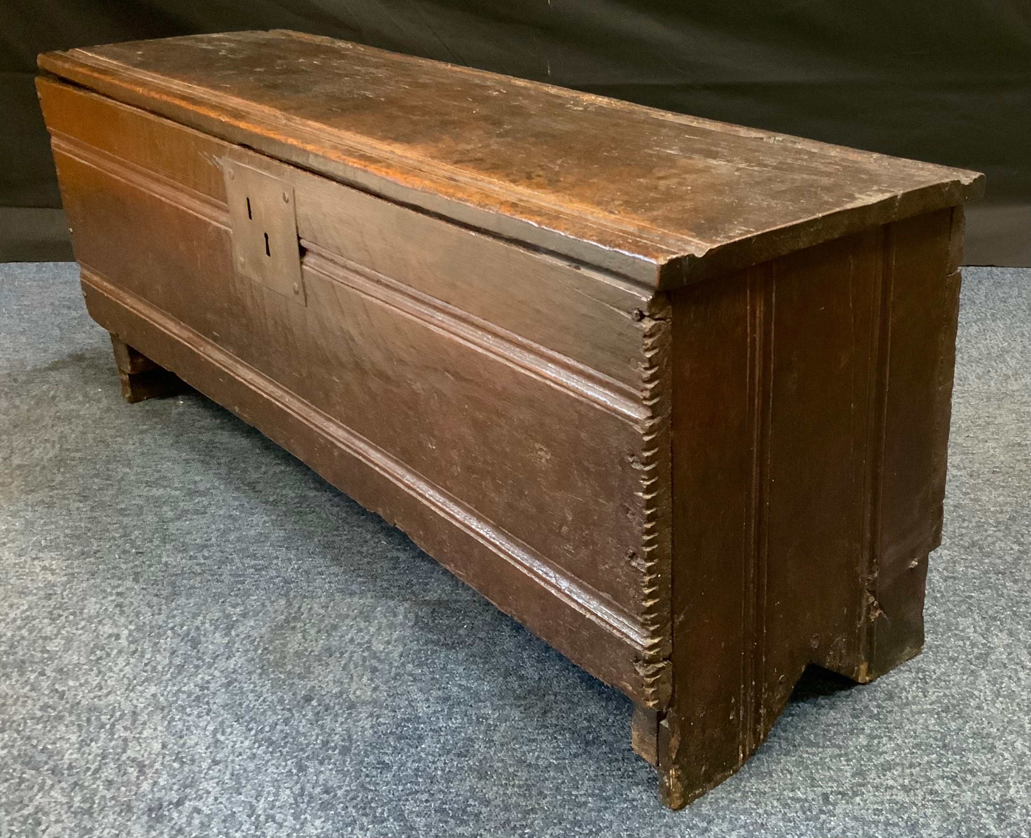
Comparing how far the iron lock plate @ (264, 230) and the oak six plank chest @ (551, 349) are from the camera, the nearer is the oak six plank chest.
Measured from the camera, the surface at (88, 227) is 2.87 meters away.
The estimated depth of the chest lid @ (523, 154) from the camera is 2.12 meters.
